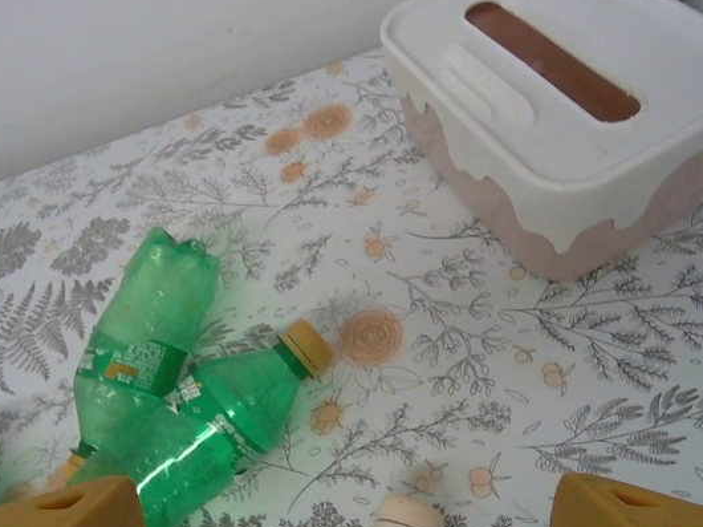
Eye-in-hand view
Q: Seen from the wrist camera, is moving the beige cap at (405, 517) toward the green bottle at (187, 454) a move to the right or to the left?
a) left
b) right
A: a
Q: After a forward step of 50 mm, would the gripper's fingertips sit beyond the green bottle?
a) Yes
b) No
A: b
